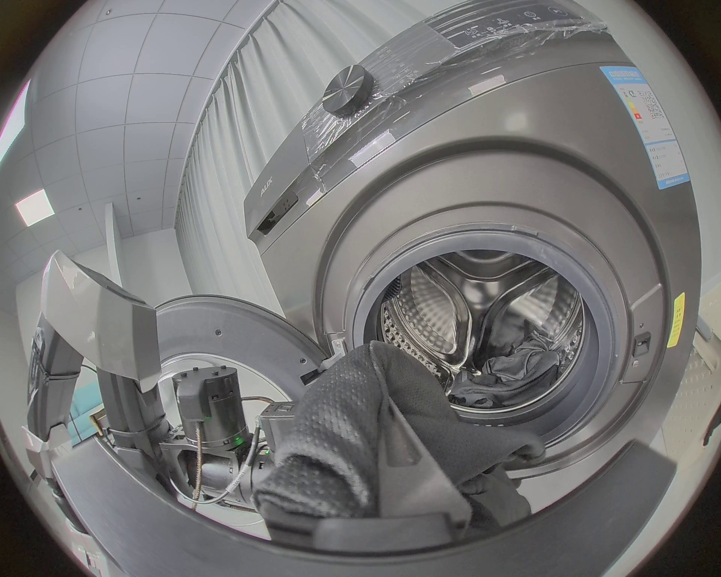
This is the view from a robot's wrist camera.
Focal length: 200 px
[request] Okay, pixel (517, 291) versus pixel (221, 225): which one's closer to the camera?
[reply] Going with pixel (517, 291).
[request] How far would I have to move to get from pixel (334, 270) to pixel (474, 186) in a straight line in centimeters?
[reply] ~18.5 cm
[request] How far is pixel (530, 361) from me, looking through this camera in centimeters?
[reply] 33.7 cm, roughly.
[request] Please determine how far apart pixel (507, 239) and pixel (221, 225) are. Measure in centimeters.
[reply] Close to 194.2 cm.
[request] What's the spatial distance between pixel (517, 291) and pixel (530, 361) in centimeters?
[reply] Best guess: 16.3 cm.
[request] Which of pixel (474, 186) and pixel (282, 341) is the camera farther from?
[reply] I think pixel (282, 341).
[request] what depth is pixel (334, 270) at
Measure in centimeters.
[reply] It's 25.5 cm away.
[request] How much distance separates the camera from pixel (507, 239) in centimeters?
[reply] Approximately 13.2 cm.
